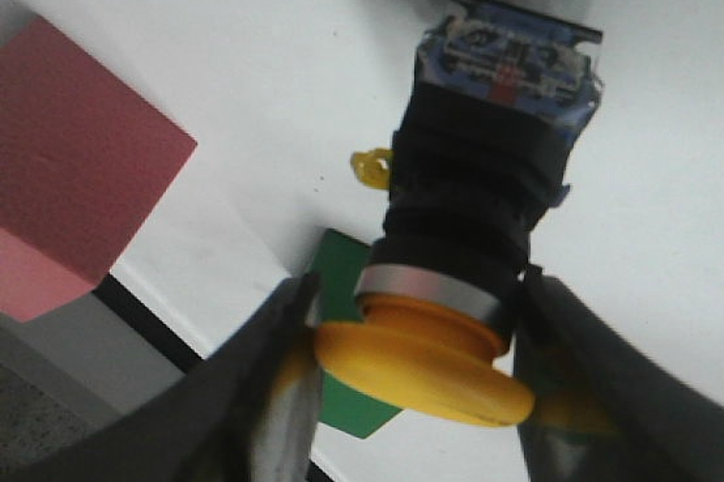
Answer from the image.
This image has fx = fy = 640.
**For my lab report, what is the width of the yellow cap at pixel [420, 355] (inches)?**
0.7 in.

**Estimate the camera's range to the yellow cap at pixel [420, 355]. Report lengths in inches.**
3.7 in.

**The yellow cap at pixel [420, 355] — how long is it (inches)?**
1.3 in.

